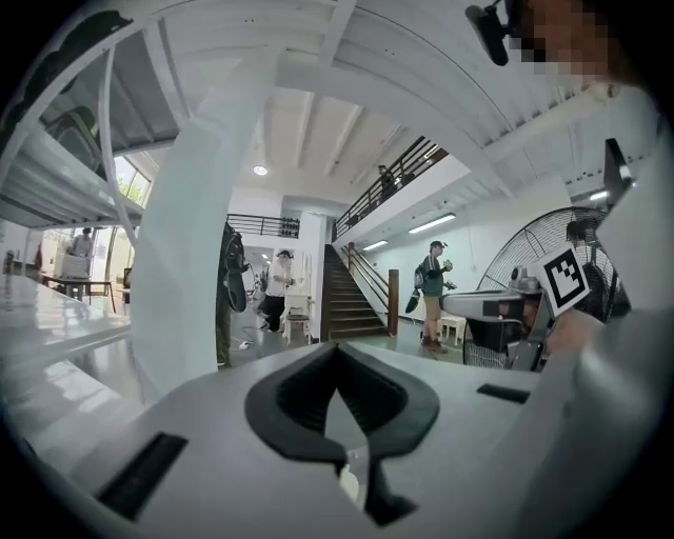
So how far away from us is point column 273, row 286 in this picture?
Looks like 2730 mm.
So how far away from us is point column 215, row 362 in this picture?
Looks like 499 mm.
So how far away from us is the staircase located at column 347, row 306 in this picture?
Looks like 3332 mm.
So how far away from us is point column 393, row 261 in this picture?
Looks like 4760 mm.
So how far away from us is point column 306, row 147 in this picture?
Looks like 4855 mm.
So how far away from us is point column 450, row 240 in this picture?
Looks like 2951 mm.
